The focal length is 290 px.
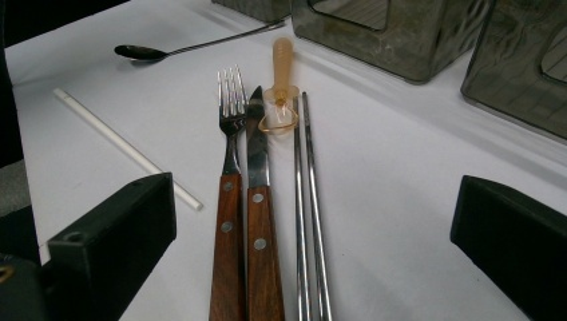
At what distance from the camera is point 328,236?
5.79 inches

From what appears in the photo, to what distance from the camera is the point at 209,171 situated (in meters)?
0.191

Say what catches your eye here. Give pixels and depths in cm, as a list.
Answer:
- fork (230, 134): 20.5 cm

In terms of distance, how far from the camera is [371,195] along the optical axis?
0.157 m

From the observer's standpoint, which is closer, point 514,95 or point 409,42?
point 514,95

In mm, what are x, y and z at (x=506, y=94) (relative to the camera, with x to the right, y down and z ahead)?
(130, -39, 168)

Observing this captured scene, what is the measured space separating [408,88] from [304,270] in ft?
0.490

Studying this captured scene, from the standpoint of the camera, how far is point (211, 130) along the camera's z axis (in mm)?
218

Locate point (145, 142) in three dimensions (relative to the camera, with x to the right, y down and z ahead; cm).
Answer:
(-10.6, -1.5, 22.4)

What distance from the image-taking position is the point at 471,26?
0.675 ft

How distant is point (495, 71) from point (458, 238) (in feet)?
0.424

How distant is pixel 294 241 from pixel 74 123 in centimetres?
23.7

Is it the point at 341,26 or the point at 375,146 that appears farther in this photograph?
the point at 341,26

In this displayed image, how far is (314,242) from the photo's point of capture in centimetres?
14.5

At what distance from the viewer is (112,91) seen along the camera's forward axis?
0.942 ft

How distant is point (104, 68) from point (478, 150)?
0.363 m

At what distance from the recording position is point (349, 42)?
23.5 cm

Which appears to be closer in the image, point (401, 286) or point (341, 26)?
point (401, 286)
